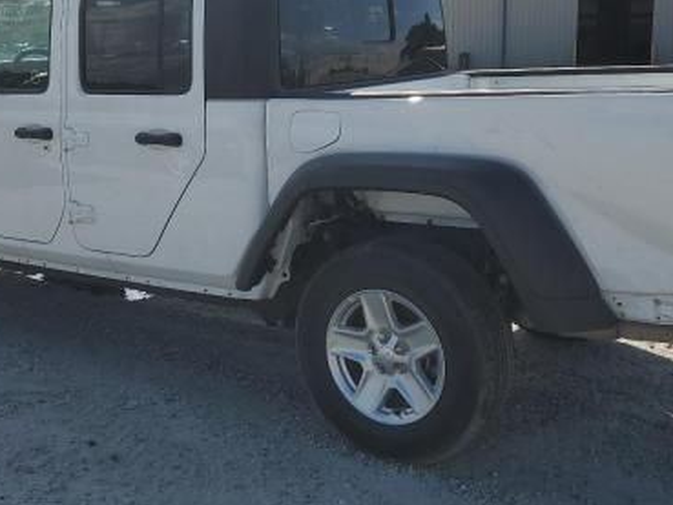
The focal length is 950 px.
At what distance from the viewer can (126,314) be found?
18.6 ft

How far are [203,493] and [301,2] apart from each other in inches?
80.7

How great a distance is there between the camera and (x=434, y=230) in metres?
3.69

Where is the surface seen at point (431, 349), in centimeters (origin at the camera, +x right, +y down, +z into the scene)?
(35, 36, 353)

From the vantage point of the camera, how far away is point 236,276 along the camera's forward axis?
13.0 ft

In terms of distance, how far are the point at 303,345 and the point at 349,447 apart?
0.46 metres

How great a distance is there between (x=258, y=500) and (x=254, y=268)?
36.6 inches

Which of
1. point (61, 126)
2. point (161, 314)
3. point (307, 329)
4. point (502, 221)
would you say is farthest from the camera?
point (161, 314)

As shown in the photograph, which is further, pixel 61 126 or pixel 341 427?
pixel 61 126

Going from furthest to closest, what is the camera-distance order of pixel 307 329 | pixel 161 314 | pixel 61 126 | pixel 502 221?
pixel 161 314 → pixel 61 126 → pixel 307 329 → pixel 502 221

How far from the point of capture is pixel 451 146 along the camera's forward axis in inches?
131

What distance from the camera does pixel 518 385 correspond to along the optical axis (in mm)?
4442

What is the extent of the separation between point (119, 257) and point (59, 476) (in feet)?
3.68

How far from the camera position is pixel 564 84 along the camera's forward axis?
16.2 ft

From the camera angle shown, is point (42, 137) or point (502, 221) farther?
point (42, 137)

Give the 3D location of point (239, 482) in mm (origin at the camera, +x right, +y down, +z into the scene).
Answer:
(-365, 866, 3586)

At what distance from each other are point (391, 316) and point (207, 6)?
4.95 ft

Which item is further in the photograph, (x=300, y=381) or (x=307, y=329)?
(x=300, y=381)

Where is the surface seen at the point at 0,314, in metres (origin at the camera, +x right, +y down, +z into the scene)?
(-2.03, 0.37, 5.70)

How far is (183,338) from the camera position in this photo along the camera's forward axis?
5214 mm

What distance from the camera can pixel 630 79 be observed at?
4.70 metres

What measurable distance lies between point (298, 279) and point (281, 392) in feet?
2.29

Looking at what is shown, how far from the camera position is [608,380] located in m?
4.49
